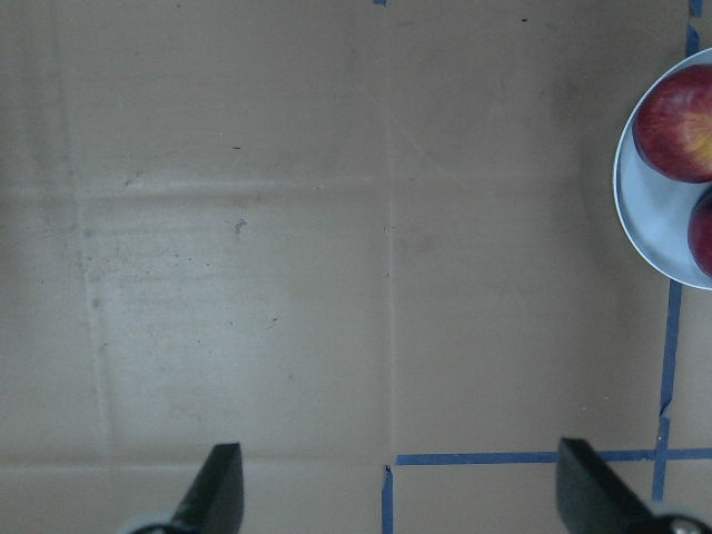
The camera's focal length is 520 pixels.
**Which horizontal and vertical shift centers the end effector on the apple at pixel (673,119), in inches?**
right: 7.6 inches, up: 5.3 inches

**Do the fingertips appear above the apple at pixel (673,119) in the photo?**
no

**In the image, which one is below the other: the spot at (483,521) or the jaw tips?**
the spot at (483,521)

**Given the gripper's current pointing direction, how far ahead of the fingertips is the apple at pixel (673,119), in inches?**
7.6 inches

